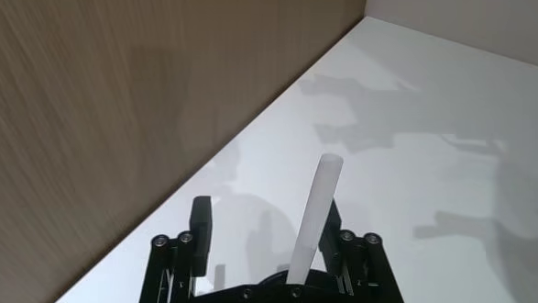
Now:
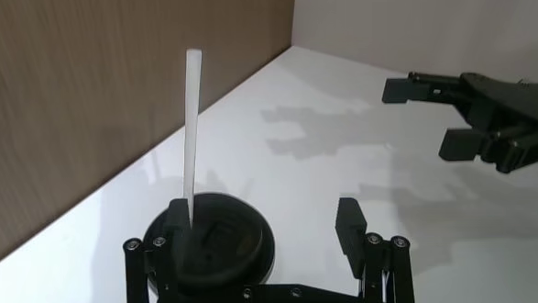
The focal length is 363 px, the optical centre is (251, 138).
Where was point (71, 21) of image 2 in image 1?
[131, 30]
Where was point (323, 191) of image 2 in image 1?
[413, 217]
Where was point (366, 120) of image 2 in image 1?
[459, 120]
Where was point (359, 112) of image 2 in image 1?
[450, 108]
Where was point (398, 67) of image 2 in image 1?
[496, 47]
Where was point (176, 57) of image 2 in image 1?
[244, 50]
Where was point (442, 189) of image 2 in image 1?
out of view
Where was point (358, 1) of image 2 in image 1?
out of view
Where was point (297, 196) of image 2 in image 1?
[382, 223]
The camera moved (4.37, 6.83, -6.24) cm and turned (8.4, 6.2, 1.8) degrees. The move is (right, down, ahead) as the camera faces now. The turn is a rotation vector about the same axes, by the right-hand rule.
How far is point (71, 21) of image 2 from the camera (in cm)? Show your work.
Match in image 1: (131, 30)
Lens distortion: small
With the camera's turn undone = (131, 30) rotated by (-8.4, -6.2, -1.8) degrees = (88, 87)
Parallax in y = 87 - 21 = 66 px
Pixels from centre = 87 - 138 = -51 px
Depth = (focal length * move down - pixels from centre * move ahead) / parallax = (363 * 6.83 - (-51) * (-6.24)) / 66 = (2479.29 - 318.24) / 66 = 2161.05 / 66 = 32.7 cm
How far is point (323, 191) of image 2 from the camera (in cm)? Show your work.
Match in image 1: (413, 217)
Lens distortion: small
With the camera's turn undone = (413, 217) rotated by (-8.4, -6.2, -1.8) degrees = (377, 266)
Parallax in y = 266 - 191 = 75 px
Pixels from centre = 266 - 138 = 128 px
Depth = (focal length * move down - pixels from centre * move ahead) / parallax = (363 * 6.83 - 128 * (-6.24)) / 75 = (2479.29 - (-798.72)) / 75 = 3278.01 / 75 = 43.7 cm
